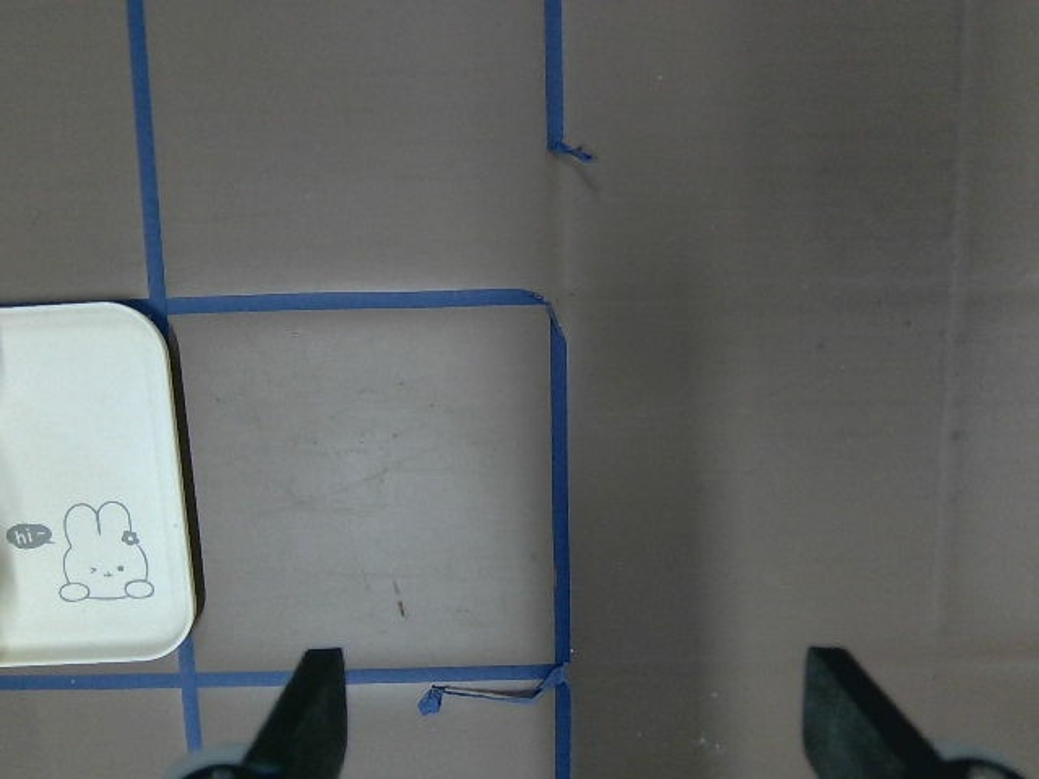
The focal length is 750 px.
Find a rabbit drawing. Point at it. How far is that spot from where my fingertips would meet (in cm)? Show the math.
Where the fingertips would meet: pixel (581, 662), depth ≈ 16.0 cm
Rabbit drawing: pixel (99, 552), depth ≈ 47.0 cm
Ahead = object depth - fingertip depth = 47.0 - 16.0 = 31.0 cm
Right of the fingertips ≈ -28.0 cm
Down from the fingertips ≈ 4.5 cm
Distance = √(ahead² + right² + down²) = √(31.0² + (-28.0)² + 4.5²) = 42.0 cm
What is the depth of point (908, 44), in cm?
43.6
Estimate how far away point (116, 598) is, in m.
0.474
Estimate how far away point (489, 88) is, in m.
0.437
